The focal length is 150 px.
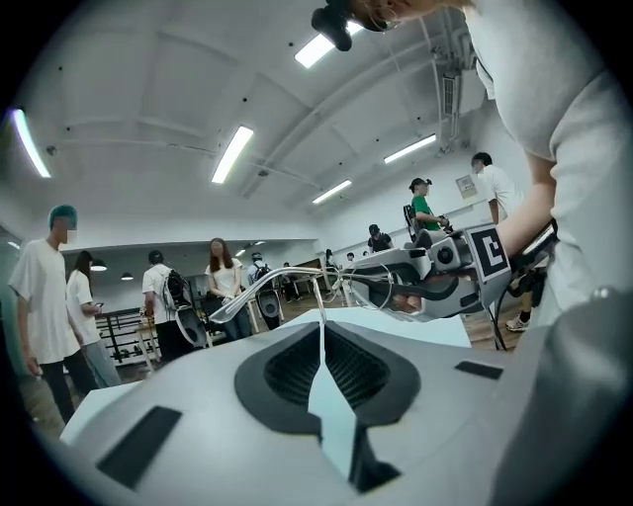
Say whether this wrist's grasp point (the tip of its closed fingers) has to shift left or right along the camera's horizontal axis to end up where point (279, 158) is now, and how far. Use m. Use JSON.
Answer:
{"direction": "left", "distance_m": 0.860}

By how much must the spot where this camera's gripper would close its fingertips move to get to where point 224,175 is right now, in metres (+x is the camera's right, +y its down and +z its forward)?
(-1.570, -1.293, 1.958)

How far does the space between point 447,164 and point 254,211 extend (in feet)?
19.527

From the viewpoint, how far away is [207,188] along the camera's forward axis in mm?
2985

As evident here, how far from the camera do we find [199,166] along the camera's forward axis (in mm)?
2384

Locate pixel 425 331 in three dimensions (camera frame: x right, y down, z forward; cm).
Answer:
(32.9, 25.1, 37.1)

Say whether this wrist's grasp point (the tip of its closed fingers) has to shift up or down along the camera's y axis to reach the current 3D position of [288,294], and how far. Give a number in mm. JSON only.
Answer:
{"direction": "down", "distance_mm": 1514}

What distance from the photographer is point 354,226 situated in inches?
204.61

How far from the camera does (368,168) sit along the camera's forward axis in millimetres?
4112

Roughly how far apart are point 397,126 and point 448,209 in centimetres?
272.8

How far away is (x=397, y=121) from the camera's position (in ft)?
8.187

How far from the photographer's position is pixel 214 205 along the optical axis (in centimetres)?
310.5

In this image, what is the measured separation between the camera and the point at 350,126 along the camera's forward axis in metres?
2.581

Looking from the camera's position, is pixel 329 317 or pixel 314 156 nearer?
pixel 329 317

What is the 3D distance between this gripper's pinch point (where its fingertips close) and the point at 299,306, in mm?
4419

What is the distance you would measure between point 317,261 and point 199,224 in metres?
3.895

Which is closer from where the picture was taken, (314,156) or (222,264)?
(222,264)

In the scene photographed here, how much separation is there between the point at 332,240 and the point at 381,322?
5162 mm

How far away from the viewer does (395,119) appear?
2443 mm

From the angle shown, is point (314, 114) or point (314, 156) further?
point (314, 156)

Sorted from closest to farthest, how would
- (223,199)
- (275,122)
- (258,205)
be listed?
1. (275,122)
2. (223,199)
3. (258,205)

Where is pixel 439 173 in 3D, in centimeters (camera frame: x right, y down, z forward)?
(364.6, -234.3, 350.6)

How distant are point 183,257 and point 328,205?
20.590 ft

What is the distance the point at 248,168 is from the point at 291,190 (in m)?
1.563

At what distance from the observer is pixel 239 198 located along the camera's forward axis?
3.669 m

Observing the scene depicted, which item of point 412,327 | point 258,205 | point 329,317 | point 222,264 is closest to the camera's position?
point 412,327

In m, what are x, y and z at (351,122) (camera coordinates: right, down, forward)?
(0.668, -2.652, 2.483)
